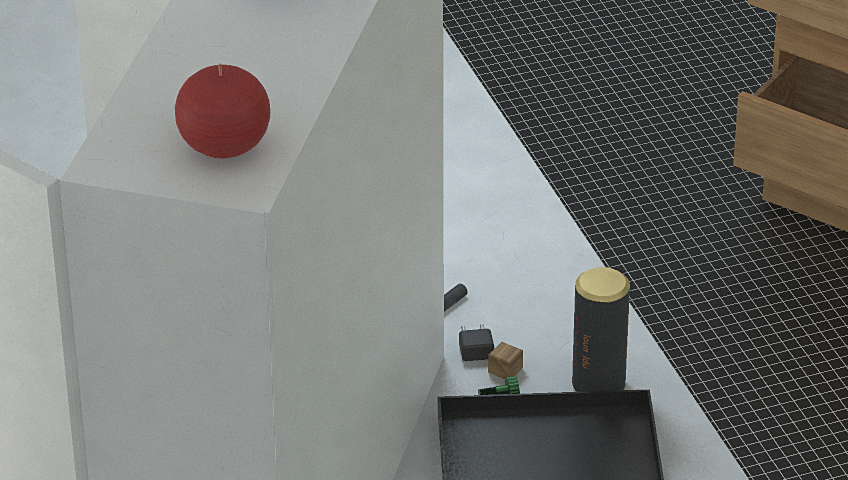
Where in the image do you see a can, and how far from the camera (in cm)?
[600,330], 299.2 cm

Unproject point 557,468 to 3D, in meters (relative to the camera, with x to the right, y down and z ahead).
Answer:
(0.129, 0.220, 2.971)

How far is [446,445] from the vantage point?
299.8 cm

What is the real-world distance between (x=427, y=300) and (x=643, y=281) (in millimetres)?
1721

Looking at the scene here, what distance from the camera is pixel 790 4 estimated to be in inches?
174.56

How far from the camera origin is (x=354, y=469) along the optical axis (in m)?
2.796

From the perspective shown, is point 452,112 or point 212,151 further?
point 452,112

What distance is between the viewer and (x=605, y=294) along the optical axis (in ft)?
9.753

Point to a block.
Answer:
(505, 360)

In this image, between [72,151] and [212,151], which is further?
[72,151]

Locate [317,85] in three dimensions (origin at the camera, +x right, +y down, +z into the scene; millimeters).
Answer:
(-86, -125, 2502)

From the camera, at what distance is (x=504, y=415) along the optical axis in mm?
3033

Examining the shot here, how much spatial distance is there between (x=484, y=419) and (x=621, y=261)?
1713 millimetres

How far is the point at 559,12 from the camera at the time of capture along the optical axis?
17.253 ft

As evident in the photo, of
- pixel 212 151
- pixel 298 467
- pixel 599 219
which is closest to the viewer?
pixel 212 151

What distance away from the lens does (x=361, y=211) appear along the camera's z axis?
2664mm

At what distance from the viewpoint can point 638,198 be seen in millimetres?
4843

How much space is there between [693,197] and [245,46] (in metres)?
2.370

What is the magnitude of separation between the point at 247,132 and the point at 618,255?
238.3 centimetres
